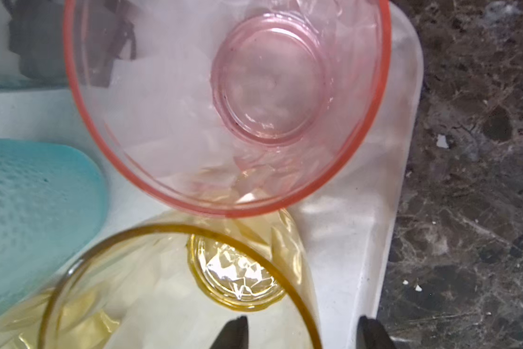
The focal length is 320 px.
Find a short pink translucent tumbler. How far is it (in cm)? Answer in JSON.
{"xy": [229, 24], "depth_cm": 16.7}
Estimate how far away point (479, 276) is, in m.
0.180
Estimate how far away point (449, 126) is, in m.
0.172
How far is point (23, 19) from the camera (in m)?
0.109
